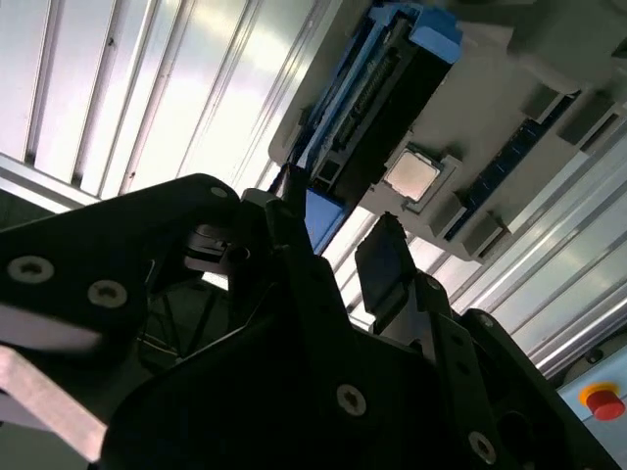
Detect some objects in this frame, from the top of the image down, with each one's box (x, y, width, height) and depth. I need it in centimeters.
dark blue RAM module: [445, 96, 131, 145]; 27.2 cm
red emergency stop button: [586, 390, 39, 31]; 36.5 cm

